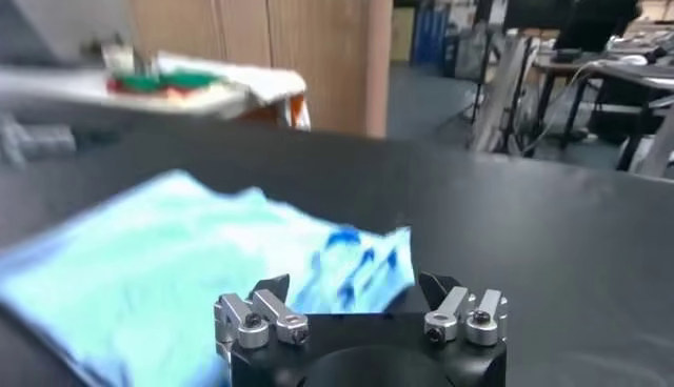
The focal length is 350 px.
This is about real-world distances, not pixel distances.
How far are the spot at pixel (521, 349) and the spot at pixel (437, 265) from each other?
11.8cm
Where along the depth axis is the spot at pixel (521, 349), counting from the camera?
27.9cm
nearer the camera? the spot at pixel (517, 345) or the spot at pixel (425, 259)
The spot at pixel (517, 345)
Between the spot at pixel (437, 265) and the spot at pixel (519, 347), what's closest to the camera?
The spot at pixel (519, 347)
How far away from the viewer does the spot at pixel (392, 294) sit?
32.4cm
